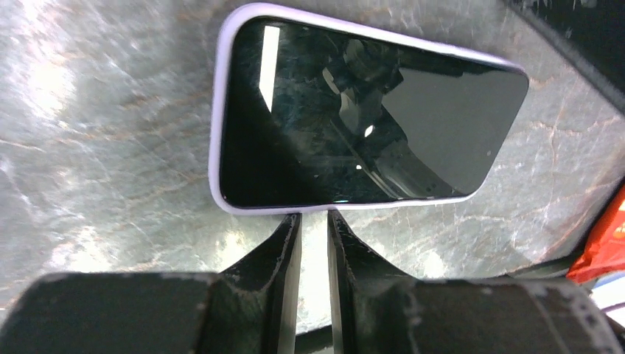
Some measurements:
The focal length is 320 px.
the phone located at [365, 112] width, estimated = 8.1 centimeters.
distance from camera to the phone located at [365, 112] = 13.0 centimeters.
